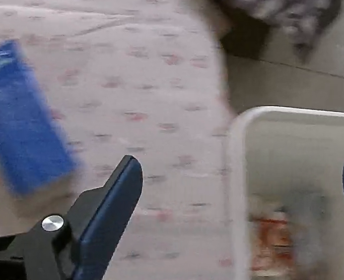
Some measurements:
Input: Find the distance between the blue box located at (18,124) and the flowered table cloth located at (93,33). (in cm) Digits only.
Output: 13.1
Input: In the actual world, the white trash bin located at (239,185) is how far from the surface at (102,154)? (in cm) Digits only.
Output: 11.3
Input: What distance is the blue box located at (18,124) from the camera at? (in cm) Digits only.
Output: 21.5
